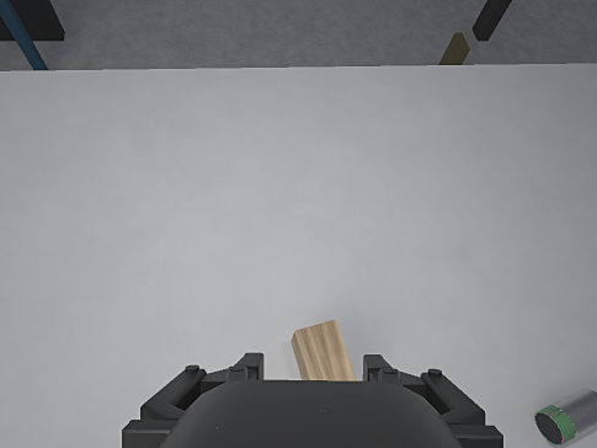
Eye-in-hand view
In the tool frame, the battery is offset from the fingertips by 244 millimetres right, 120 millimetres down and 224 millimetres forward.
Of the surface at (323, 184) and the block, the fingertips are closer to the block.
Along where the gripper points, the separation between its tips and the surface at (38, 446) is 183 millimetres.
The gripper's vertical error to the surface at (38, 446), expressed in its own frame, is 127 millimetres down.
Relative to the end effector, the surface at (38, 446) falls on the left.
